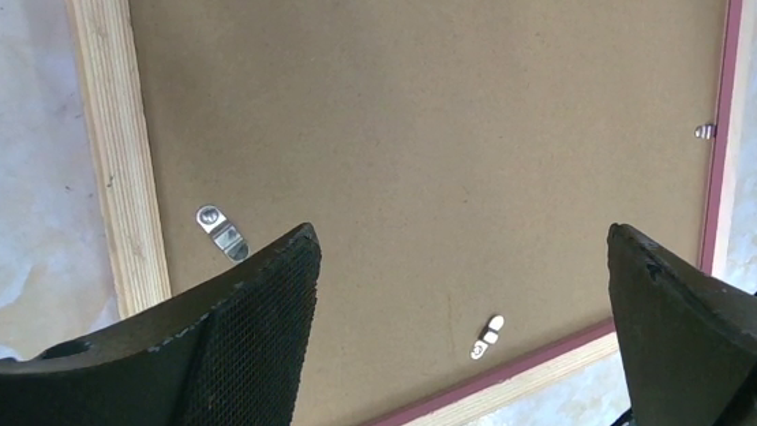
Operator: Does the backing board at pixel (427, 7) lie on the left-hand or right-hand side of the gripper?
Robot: left
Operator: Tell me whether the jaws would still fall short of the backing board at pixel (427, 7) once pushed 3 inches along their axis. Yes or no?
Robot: yes
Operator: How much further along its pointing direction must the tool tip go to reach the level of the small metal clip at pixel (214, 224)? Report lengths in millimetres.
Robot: 38 millimetres
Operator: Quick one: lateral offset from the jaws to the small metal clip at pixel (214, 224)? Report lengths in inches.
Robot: left: 3.5 inches
